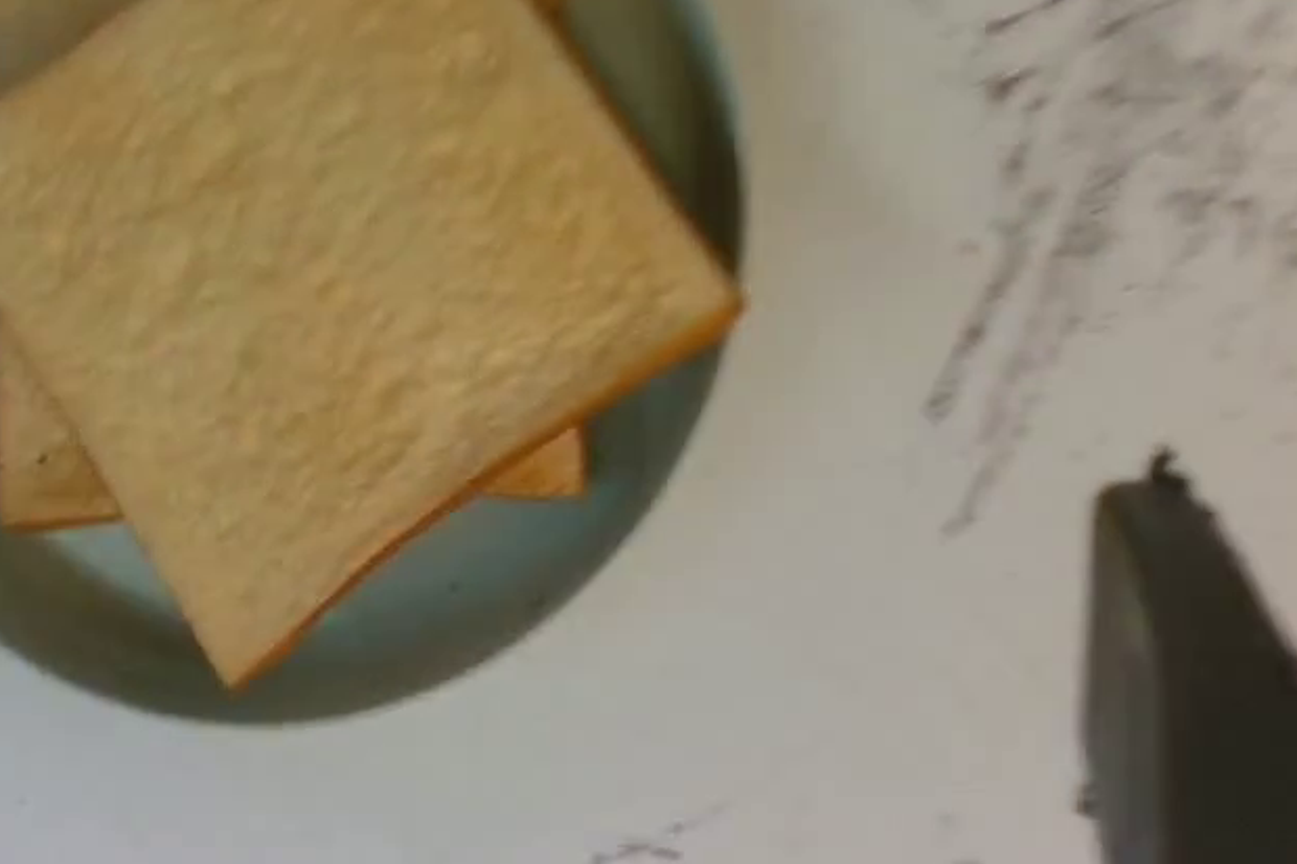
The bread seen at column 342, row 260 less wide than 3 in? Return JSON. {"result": false}
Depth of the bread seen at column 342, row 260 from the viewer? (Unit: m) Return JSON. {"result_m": 0.335}
